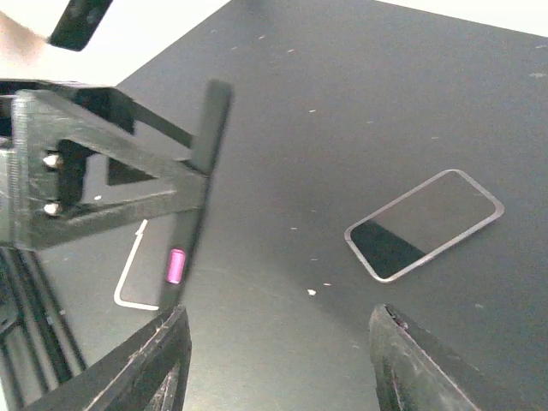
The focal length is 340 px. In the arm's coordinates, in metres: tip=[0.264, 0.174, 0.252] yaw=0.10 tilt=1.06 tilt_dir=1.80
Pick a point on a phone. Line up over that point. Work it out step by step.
Phone: pixel (443, 210)
Where the gripper would land: (342, 395)
Gap right in the image ≈ 0.123 m
Gap up in the image ≈ 0.169 m
Image right, in the arm's axes = (cos(yaw), sin(yaw)) = (cos(0.10), sin(0.10)) = (0.995, 0.100)
Image up, in the arm's axes = (-sin(yaw), cos(yaw)) = (-0.100, 0.995)
Move = gap right · image right + gap up · image up = 0.123 · (0.995, 0.100) + 0.169 · (-0.100, 0.995) = (0.105, 0.180) m
Target = tip + move = (0.264, 0.174) + (0.105, 0.180) = (0.369, 0.354) m
Distance to move = √(0.105² + 0.180²) = 0.208 m
Lined up before moving (within 0.02 m)? 0.208 ≥ 0.02, so no
